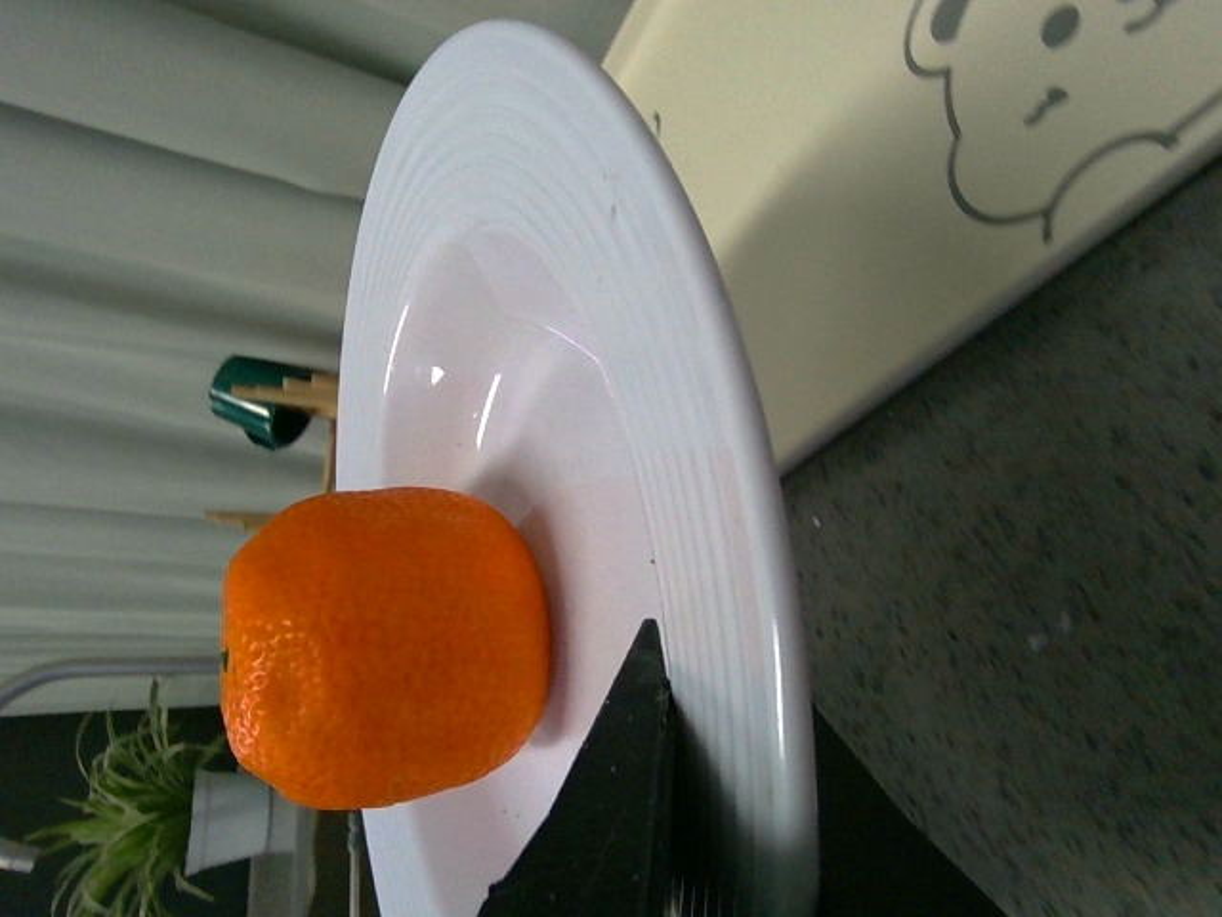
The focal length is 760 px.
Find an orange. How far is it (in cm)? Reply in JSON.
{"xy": [388, 644], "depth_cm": 14.2}
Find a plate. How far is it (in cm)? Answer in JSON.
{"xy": [545, 363], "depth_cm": 16.3}
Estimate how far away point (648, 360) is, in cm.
8.3
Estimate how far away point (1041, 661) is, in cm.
17.4
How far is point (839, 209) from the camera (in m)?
0.25
